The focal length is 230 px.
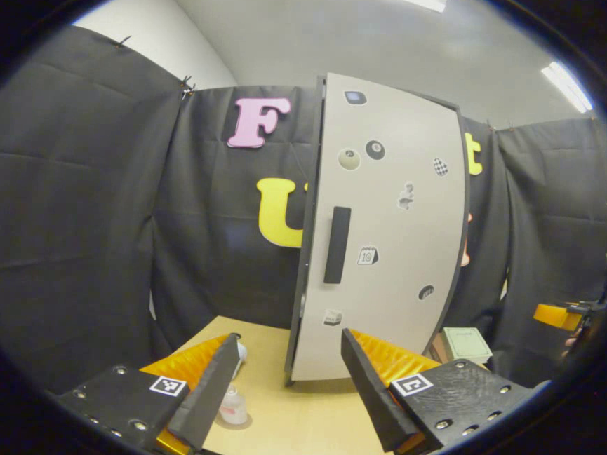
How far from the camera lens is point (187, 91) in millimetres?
990

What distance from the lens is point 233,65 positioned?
1.943 meters

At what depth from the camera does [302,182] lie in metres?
0.960

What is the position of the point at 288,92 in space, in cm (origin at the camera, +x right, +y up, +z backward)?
(-7.1, 83.2, -100.8)

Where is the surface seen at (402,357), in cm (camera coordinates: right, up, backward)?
(5.9, -8.6, -10.1)

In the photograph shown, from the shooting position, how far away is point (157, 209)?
921mm

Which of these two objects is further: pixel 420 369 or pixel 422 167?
pixel 422 167

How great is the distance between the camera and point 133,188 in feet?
2.563

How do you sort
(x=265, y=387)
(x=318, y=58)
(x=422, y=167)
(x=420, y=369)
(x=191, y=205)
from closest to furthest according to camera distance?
(x=420, y=369) → (x=422, y=167) → (x=265, y=387) → (x=191, y=205) → (x=318, y=58)

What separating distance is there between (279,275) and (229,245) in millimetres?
267

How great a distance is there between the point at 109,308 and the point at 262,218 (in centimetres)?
84.4

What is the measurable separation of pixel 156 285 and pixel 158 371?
1.131 m

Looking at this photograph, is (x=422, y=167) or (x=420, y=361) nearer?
(x=420, y=361)

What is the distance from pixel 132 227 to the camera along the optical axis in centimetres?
78.9

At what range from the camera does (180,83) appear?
92.7 cm

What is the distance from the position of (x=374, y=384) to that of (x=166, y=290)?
3.805 ft

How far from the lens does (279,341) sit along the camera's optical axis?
0.834 m

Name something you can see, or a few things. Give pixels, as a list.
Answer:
- pale booklet [468, 344]
- table [304, 423]
